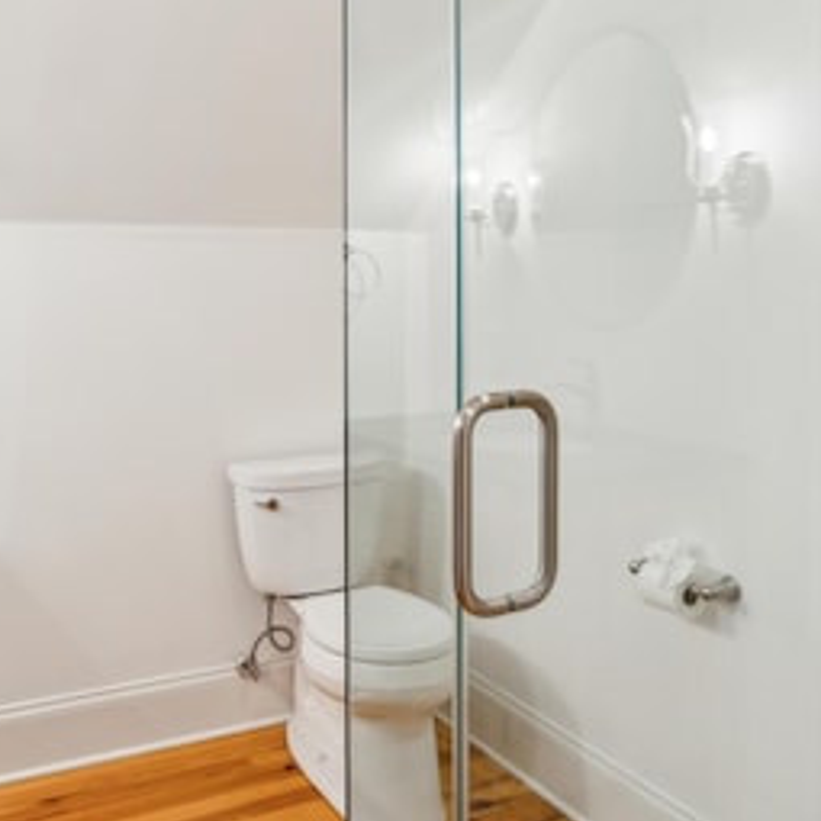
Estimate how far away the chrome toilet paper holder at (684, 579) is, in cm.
164.2
